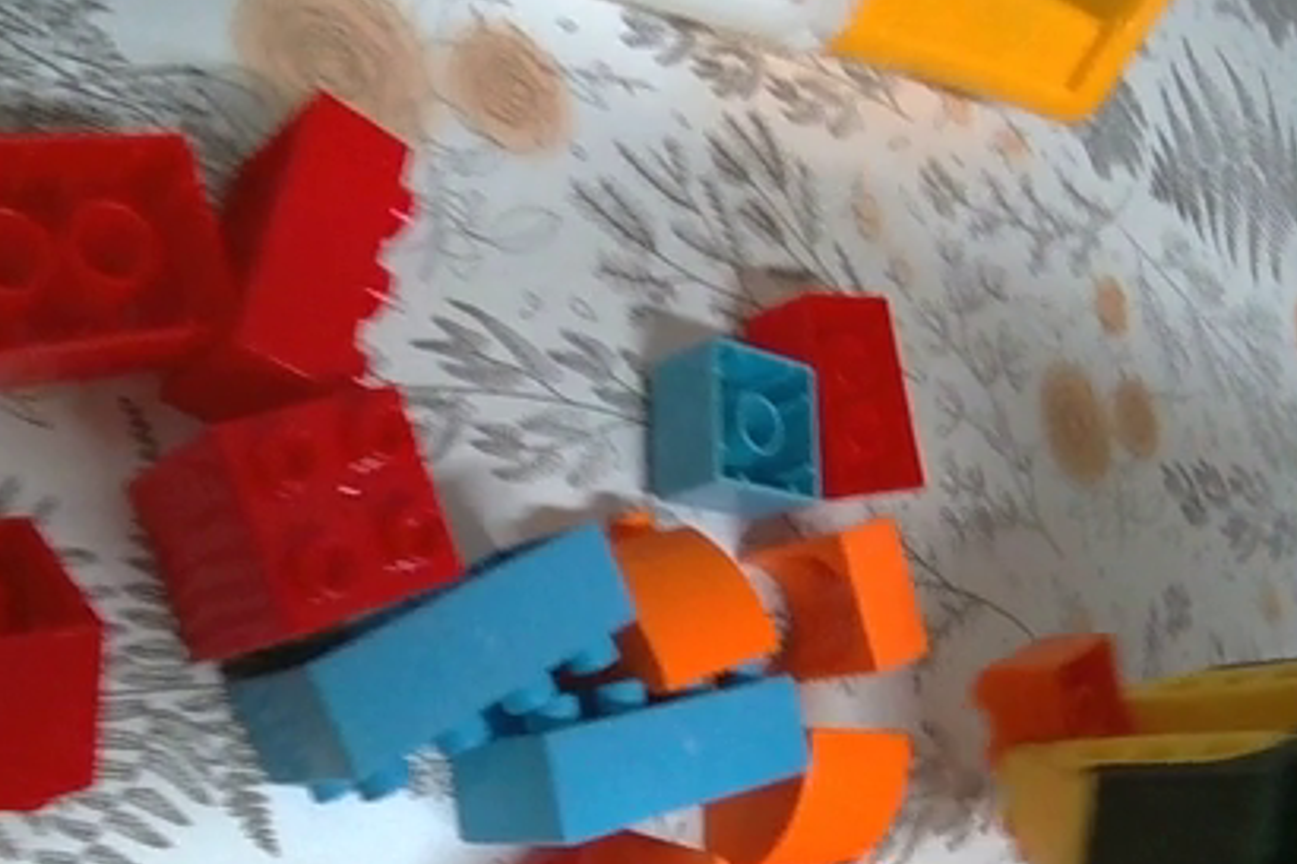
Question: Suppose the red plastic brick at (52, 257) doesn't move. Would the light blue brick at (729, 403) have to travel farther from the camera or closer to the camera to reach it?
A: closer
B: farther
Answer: A

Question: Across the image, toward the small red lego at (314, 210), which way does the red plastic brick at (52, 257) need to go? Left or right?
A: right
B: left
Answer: A

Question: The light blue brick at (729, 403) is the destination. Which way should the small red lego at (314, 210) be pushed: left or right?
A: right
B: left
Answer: A

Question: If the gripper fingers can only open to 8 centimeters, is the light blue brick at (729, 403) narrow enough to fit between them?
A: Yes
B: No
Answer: A

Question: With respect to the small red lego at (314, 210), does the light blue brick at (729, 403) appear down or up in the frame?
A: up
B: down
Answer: B

